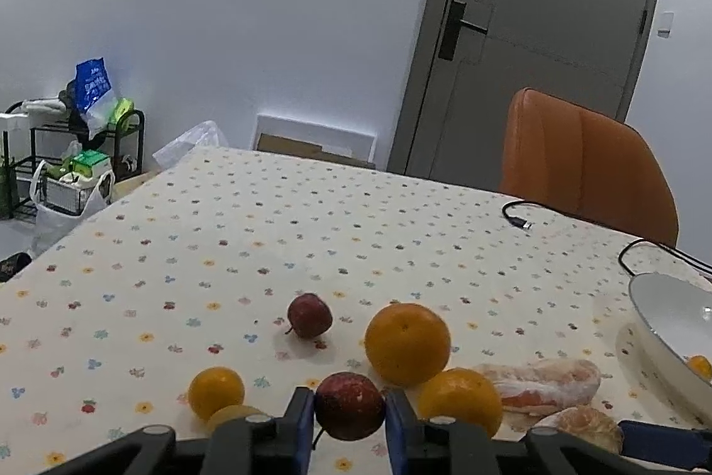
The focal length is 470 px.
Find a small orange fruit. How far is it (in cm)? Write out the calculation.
Pixel: (407, 344)
Endpoints: (372, 366), (442, 319)
Span in the image = √((442 - 372)² + (366 - 319)²) = 84 px
True span ≈ 4.1 cm
Distance from the camera = focal length · true span / span in the image = 470 · 4.1 / 84 = 22.9 cm
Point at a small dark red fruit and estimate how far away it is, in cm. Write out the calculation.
Pixel: (348, 401)
Endpoints: (349, 372), (349, 440)
Span in the image = 440 - 372 = 68 px
True span ≈ 2.2 cm
Distance from the camera = focal length · true span / span in the image = 470 · 2.2 / 68 = 15.2 cm
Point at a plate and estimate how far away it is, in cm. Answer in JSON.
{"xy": [684, 321], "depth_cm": 35.0}
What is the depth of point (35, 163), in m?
1.693
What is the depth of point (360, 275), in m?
0.330
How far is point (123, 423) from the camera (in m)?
0.176
